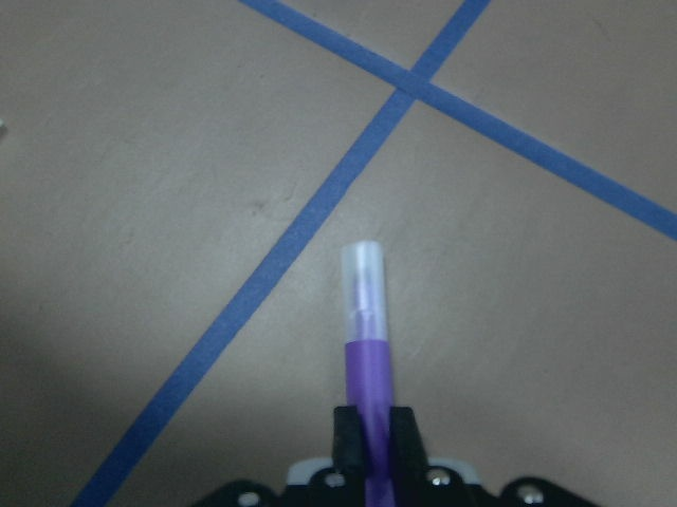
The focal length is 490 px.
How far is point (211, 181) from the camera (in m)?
0.201
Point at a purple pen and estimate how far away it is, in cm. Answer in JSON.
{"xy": [367, 349], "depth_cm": 16.4}
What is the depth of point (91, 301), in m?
0.187
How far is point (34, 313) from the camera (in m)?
0.187
